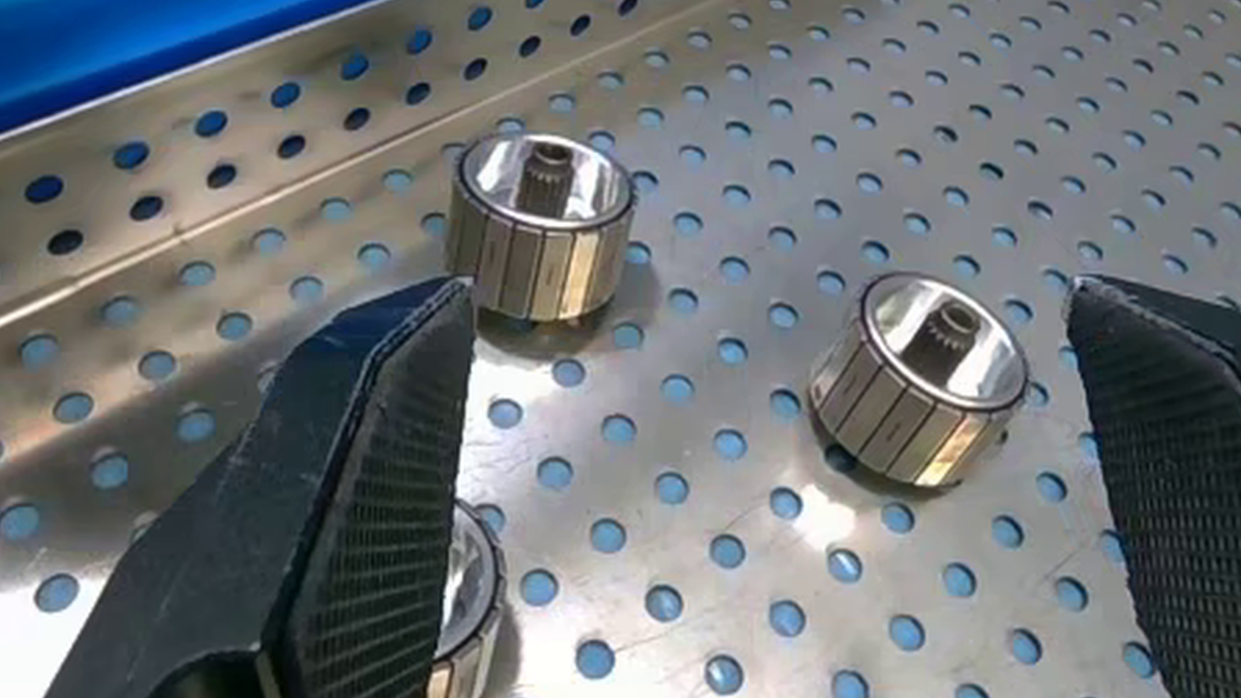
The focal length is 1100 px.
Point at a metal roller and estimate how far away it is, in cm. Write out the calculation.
Position in the image: (538, 203)
Opposite edges: (531, 320), (548, 138)
Size in pixels = sqrt((548 - 531)^2 + (320 - 138)^2) = 183 px
Actual size ≈ 3.5 cm
Distance from the camera = focal length * actual size / size in pixels = 1100 * 3.5 / 183 = 21.0 cm
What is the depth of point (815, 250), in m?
0.244
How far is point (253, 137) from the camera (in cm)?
21.3
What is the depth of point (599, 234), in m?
0.200
